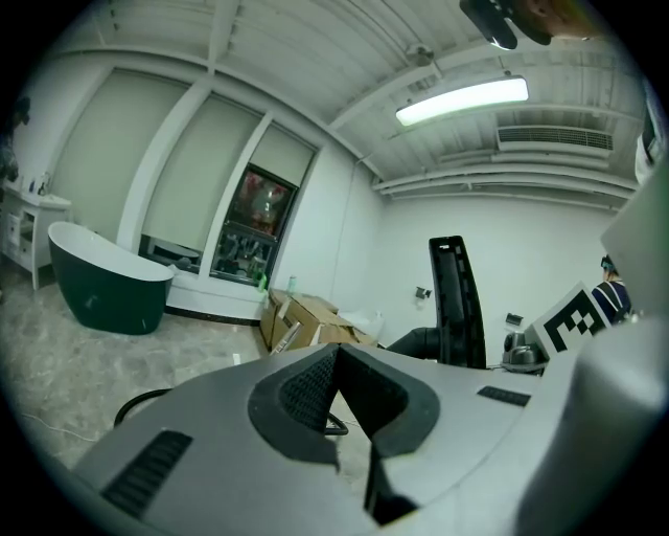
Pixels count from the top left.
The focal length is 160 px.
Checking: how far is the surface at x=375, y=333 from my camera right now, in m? 2.015 m.
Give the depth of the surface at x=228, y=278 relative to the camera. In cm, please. 172.5 cm.
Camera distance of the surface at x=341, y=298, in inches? 96.7 in.
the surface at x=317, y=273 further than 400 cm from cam No.
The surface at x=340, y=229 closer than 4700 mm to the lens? Yes.
